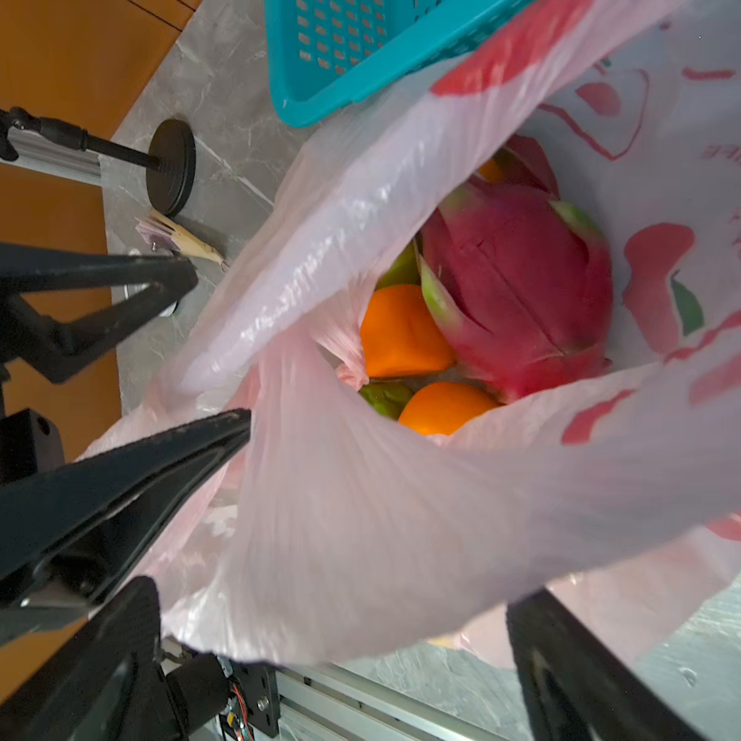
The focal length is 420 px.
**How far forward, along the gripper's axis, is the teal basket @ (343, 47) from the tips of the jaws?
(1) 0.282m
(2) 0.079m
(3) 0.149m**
(1)

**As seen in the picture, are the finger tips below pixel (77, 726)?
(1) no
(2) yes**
(1)

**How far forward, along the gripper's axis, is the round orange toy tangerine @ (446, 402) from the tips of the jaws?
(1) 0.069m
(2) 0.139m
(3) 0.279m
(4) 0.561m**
(2)

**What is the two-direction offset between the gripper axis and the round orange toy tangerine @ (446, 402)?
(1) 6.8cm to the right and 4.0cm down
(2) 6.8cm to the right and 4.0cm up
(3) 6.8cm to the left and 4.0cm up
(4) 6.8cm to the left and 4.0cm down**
(1)

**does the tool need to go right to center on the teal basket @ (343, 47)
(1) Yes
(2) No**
(1)

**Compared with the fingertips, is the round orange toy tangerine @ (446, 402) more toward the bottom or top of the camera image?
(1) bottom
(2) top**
(2)

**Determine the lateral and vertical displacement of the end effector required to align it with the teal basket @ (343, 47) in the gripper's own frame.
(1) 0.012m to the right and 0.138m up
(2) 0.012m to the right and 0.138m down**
(1)

